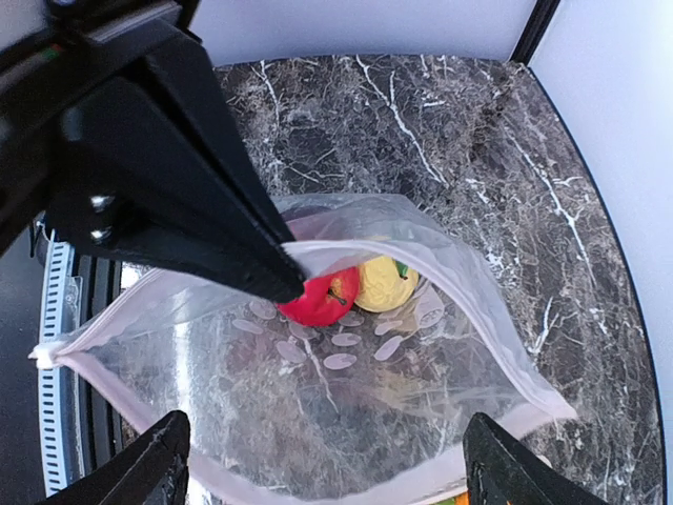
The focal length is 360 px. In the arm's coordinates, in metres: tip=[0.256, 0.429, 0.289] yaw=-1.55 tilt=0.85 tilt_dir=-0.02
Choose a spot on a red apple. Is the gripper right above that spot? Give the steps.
Red apple: pixel (328, 297)
Going straight down, the gripper lands at: (314, 409)
Gap right in the image ≈ 0.010 m
Gap up in the image ≈ 0.097 m
Image right, in the arm's axes = (cos(yaw), sin(yaw)) = (cos(-1.55), sin(-1.55)) = (0.021, -1.000)
Image up, in the arm's axes = (-sin(yaw), cos(yaw)) = (1.000, 0.021)
Move = gap right × image right + gap up × image up = 0.010 × (0.021, -1.000) + 0.097 × (1.000, 0.021) = (0.097, -0.008) m
Target = tip + move = (0.256, 0.429) + (0.097, -0.008) = (0.353, 0.421) m
Length of the move = √(0.097² + (-0.008)²) = 0.097 m
Lined up (within 0.02 m)? 0.097 ≥ 0.02, so no
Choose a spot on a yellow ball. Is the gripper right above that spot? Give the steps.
Yellow ball: pixel (384, 289)
Going straight down, the gripper lands at: (314, 409)
Gap right in the image ≈ 0.063 m
Gap up in the image ≈ 0.111 m
Image right, in the arm's axes = (cos(yaw), sin(yaw)) = (cos(-1.55), sin(-1.55)) = (0.021, -1.000)
Image up, in the arm's axes = (-sin(yaw), cos(yaw)) = (1.000, 0.021)
Move = gap right × image right + gap up × image up = 0.063 × (0.021, -1.000) + 0.111 × (1.000, 0.021) = (0.112, -0.061) m
Target = tip + move = (0.256, 0.429) + (0.112, -0.061) = (0.368, 0.368) m
Length of the move = √(0.112² + (-0.061)²) = 0.128 m
Lined up (within 0.02 m)? 0.128 ≥ 0.02, so no
